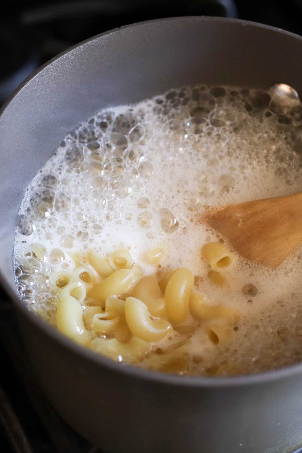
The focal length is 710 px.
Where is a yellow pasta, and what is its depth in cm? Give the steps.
Location: (121, 349)
Edge pixels: (90, 346), (148, 350)
Size in the image = √((148 − 90)² + (350 − 346)²) = 58 px
Physical size ≈ 2.9 cm
Depth = focal length × physical size / size in the image = 710 × 2.9 / 58 = 35.5 cm
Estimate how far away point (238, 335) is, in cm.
36.8
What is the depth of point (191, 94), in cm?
45.0
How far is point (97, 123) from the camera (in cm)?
44.0
